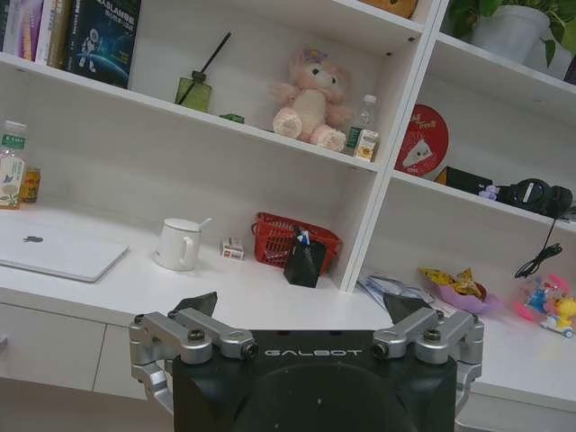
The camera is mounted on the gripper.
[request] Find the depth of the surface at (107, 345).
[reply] About 55.2 centimetres.
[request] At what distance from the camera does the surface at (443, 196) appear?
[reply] I'd estimate 118.5 centimetres.
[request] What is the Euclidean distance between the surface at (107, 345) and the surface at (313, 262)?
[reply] The distance is about 49.6 centimetres.
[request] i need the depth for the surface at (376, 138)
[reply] It's about 92.0 centimetres away.
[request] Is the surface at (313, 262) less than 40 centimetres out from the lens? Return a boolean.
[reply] False
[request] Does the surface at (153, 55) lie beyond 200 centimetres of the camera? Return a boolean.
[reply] False
